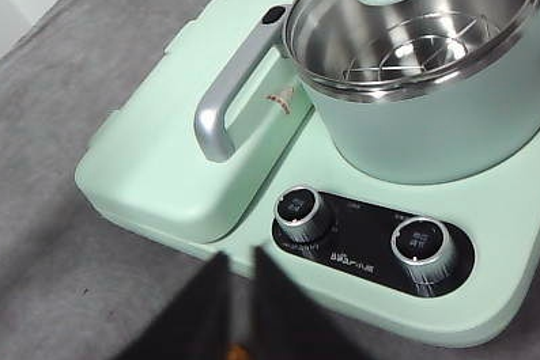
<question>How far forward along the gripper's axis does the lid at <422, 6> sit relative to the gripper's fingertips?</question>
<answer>11.5 in</answer>
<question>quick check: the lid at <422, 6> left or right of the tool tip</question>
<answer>right</answer>
